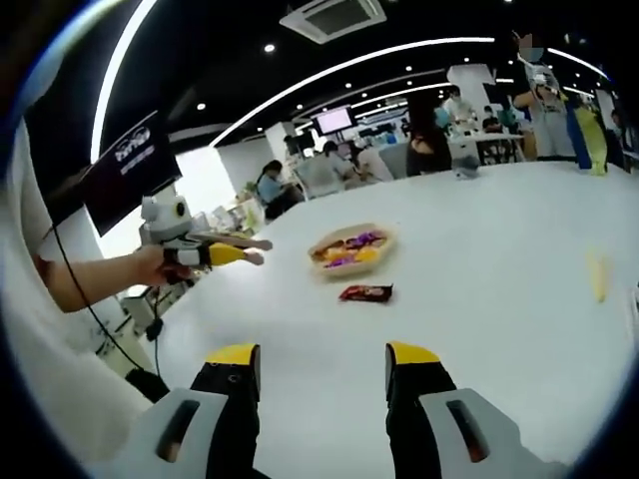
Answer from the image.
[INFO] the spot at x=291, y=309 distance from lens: 15 inches
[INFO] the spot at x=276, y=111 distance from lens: 185 inches
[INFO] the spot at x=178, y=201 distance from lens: 10 inches
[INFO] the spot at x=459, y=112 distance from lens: 100 inches
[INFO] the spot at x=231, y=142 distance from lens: 187 inches
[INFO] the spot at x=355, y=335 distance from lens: 11 inches
